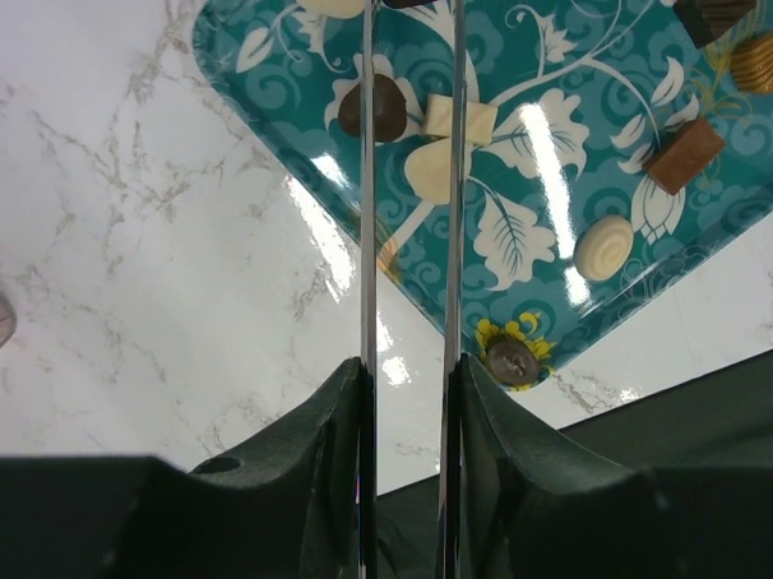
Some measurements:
Q: Compared with the jaws, is the dark round at pixel (383, 109) on the left or the right?
A: Left.
Q: How far forward until the jaws are level with the cream square at pixel (481, 123)? Roughly is fine.
A: 148 millimetres.
Q: How far forward is the dark round at pixel (383, 109), measured from the fingertips along where the gripper points? Roughly is fine.
A: 146 millimetres.
Q: Give the lateral move that would center the gripper on the cream square at pixel (481, 123). Roughly is fine.
A: 35 millimetres to the right.
